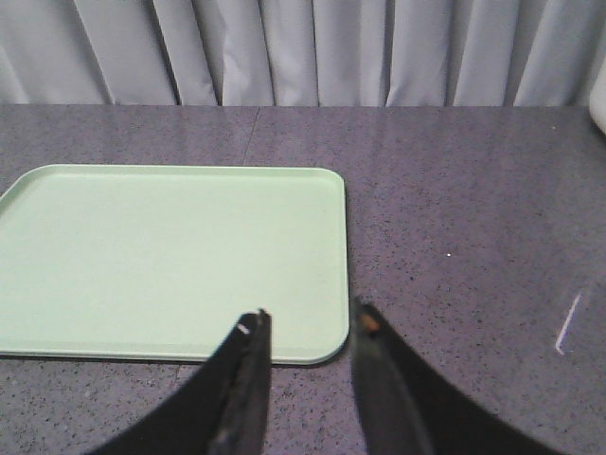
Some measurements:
What is the distance that the fingertips are from the tray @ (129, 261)? (Unit: millimetres) Leave out the unit.
366
